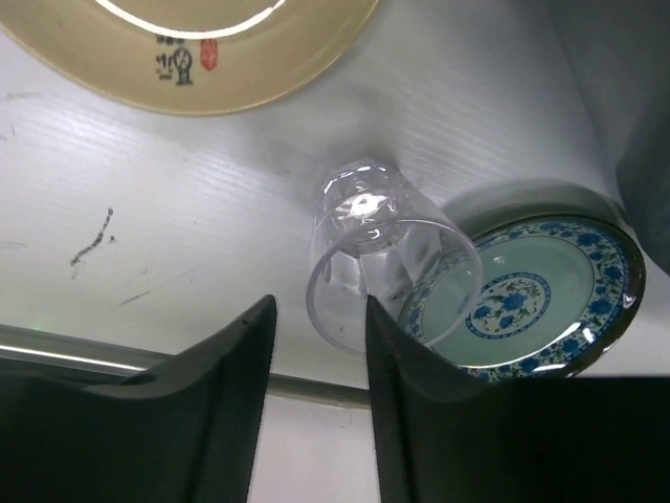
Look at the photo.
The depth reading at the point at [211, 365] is 82 mm.
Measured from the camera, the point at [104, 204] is 188 mm away.
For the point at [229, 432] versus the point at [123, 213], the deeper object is the point at [123, 213].
